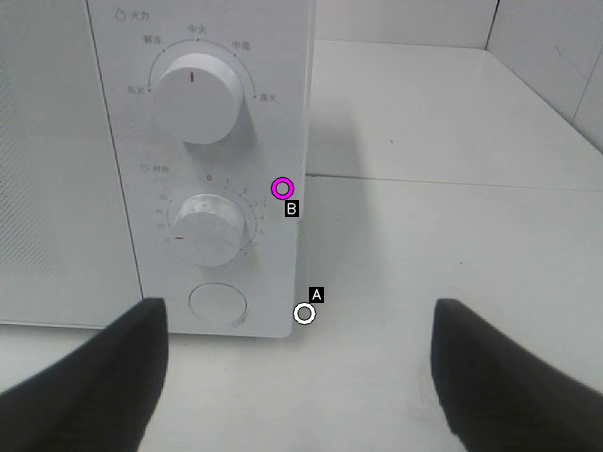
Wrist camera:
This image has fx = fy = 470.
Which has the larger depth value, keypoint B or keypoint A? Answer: Keypoint A
